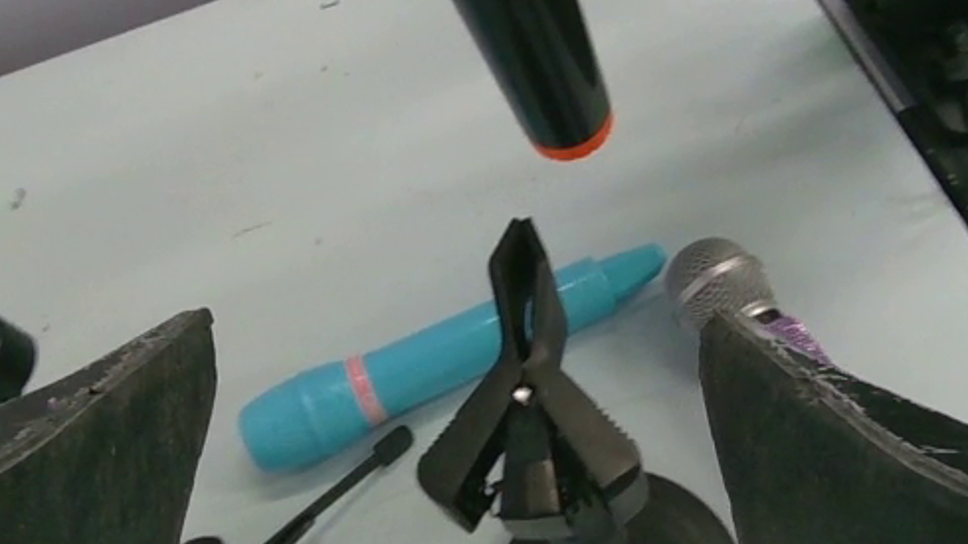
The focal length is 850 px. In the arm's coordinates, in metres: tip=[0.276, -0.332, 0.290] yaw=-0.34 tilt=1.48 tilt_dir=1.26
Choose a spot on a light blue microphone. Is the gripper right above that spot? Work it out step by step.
Light blue microphone: at (315, 414)
Spot straight below the gripper: (528, 447)
Gap right in the image ≈ -0.142 m
Gap up in the image ≈ 0.093 m
Image right, in the arm's axes = (cos(yaw), sin(yaw)) = (cos(-0.34), sin(-0.34)) = (0.943, -0.333)
Image up, in the arm's axes = (-sin(yaw), cos(yaw)) = (0.333, 0.943)
Move = gap right × image right + gap up × image up = -0.142 × (0.943, -0.333) + 0.093 × (0.333, 0.943) = (-0.103, 0.135) m
New position = tip + move = (0.276, -0.332) + (-0.103, 0.135) = (0.173, -0.197) m
Length of the move = √((-0.103)² + 0.135²) = 0.170 m
Lined up (within 0.02 m)? 0.170 ≥ 0.02, so no
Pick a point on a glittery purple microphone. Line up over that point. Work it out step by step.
Glittery purple microphone: at (713, 279)
Spot straight below the gripper: (528, 447)
Gap right in the image ≈ 0.057 m
Gap up in the image ≈ 0.139 m
Image right, in the arm's axes = (cos(yaw), sin(yaw)) = (cos(-0.34), sin(-0.34)) = (0.943, -0.333)
Image up, in the arm's axes = (-sin(yaw), cos(yaw)) = (0.333, 0.943)
Move = gap right × image right + gap up × image up = 0.057 × (0.943, -0.333) + 0.139 × (0.333, 0.943) = (0.100, 0.112) m
New position = tip + move = (0.276, -0.332) + (0.100, 0.112) = (0.376, -0.220) m
Length of the move = √(0.100² + 0.112²) = 0.150 m
Lined up already (within 0.02 m)? 0.150 ≥ 0.02, so no
